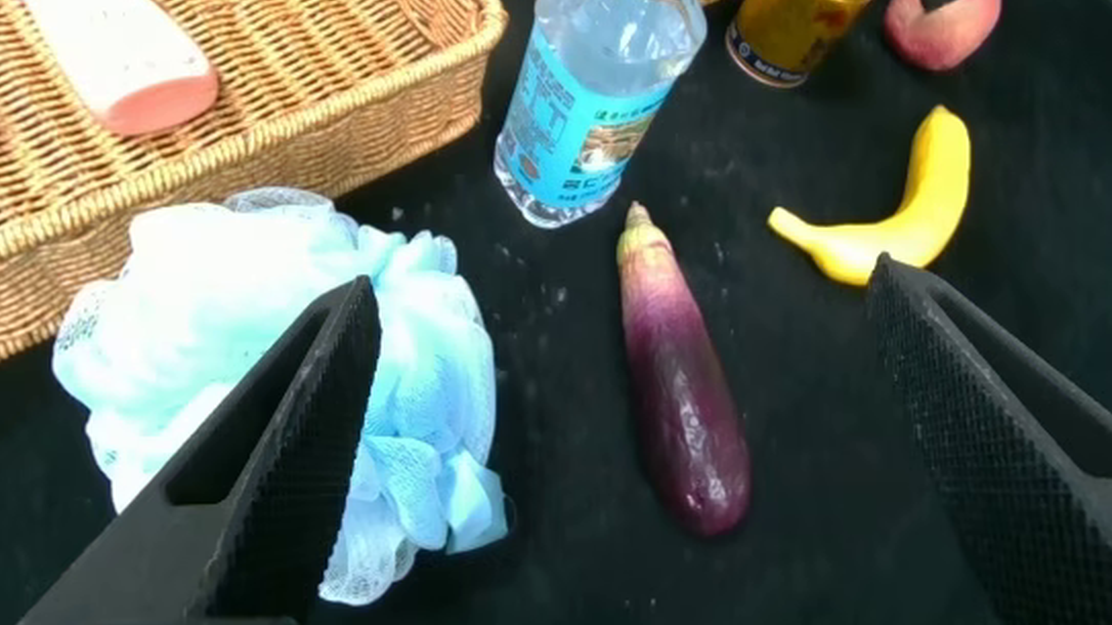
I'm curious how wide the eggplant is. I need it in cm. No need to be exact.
To fit around the eggplant, the fingers should spread 4 cm.
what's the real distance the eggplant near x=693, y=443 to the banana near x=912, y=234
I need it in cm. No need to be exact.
The distance from the eggplant near x=693, y=443 to the banana near x=912, y=234 is 20 cm.
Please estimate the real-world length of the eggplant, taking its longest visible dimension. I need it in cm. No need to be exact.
The true length of the eggplant, not its pixel size, is 15 cm.
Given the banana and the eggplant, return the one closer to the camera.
Measured from the camera, the closer of the banana and the eggplant is the eggplant.
